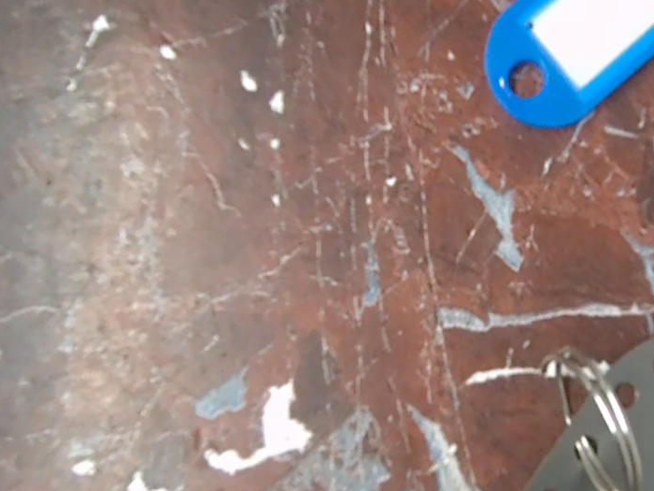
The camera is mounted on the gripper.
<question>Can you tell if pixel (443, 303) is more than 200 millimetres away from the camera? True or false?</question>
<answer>False.</answer>
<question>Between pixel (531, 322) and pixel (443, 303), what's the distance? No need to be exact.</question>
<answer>15 millimetres.</answer>
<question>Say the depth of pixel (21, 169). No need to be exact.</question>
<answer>124 millimetres.</answer>
